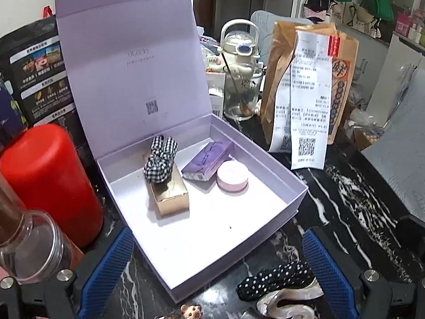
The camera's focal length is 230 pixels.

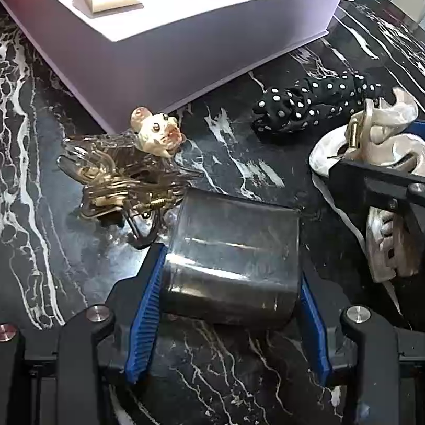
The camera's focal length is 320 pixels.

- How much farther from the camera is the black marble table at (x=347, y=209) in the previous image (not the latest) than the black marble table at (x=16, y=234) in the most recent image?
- 0.223 metres
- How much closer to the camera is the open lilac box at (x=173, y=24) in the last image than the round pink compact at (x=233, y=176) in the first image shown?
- 0.222 metres
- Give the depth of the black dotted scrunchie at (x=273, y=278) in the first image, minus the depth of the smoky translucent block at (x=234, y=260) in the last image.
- 0.142 metres
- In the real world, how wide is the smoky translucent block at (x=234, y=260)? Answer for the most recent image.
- 0.042 metres
